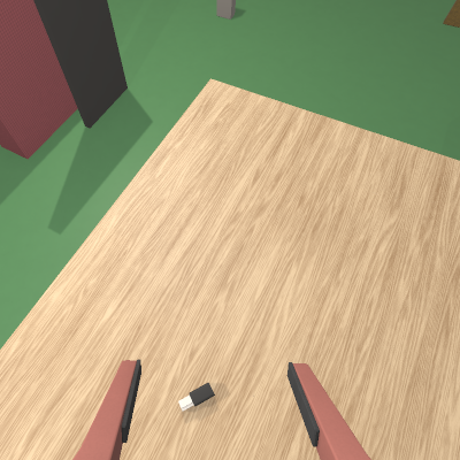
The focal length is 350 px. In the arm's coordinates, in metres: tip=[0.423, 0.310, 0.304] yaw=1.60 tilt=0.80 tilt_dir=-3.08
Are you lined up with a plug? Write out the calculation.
Plug: pixel (197, 397)
Going straight down, the gripper lands at: (208, 400)
Offset right in the image ≈ -0.014 m
Offset up in the image ≈ 0.002 m
Image right, in the arm's axes = (cos(yaw), sin(yaw)) = (cos(1.60), sin(1.60)) = (-0.029, 1.000)
Image up, in the arm's axes = (-sin(yaw), cos(yaw)) = (-1.000, -0.029)
Move = offset right * image right + offset up * image up = -0.014 * (-0.029, 1.000) + 0.002 * (-1.000, -0.029) = (-0.002, -0.014) m
Goal = tip + move = (0.423, 0.310) + (-0.002, -0.014) = (0.421, 0.296) m
Distance to move = sqrt((-0.002)^2 + (-0.014)^2) = 0.014 m
Lined up (within 0.02 m)? 0.014 < 0.02, so yes
